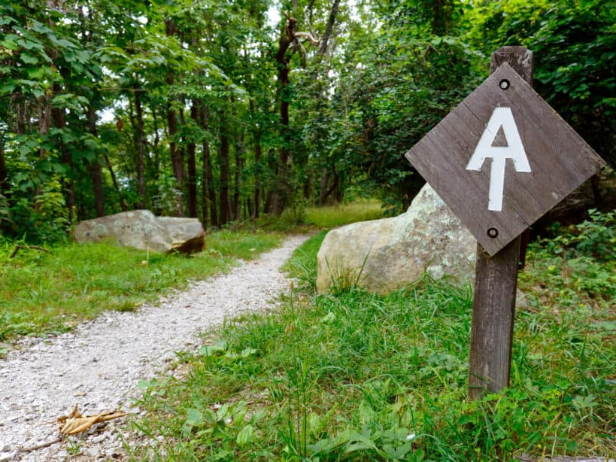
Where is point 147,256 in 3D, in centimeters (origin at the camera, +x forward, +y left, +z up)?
(685, 282, -45)

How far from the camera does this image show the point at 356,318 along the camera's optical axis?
11.0 feet

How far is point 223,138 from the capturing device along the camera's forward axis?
15.7 metres

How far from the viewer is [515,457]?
60.6 inches

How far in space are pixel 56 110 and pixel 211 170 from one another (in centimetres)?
1082

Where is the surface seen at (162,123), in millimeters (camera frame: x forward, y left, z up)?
(20088, 7562, 5654)

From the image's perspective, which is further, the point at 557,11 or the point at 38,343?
the point at 557,11

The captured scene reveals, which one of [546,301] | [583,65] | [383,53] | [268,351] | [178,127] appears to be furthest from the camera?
[178,127]

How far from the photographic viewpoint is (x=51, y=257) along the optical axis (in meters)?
6.01

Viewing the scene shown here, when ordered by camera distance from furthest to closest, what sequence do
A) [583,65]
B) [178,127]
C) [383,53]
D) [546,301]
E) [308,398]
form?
[178,127]
[383,53]
[583,65]
[546,301]
[308,398]

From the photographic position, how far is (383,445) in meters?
1.61

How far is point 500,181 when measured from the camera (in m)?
1.53

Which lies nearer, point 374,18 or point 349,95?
point 349,95

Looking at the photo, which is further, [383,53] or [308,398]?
[383,53]

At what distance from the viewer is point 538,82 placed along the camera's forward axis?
20.3 feet

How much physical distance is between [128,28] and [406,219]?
582 cm

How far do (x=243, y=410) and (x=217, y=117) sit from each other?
1330 cm

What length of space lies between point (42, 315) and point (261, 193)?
68.4 feet

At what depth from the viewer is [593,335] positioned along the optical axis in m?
2.65

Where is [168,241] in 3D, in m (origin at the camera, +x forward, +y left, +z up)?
(7.88, 2.83, -0.22)

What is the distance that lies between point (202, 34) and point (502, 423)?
47.2 feet

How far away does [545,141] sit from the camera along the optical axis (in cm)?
146

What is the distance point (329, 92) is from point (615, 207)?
6.46 meters
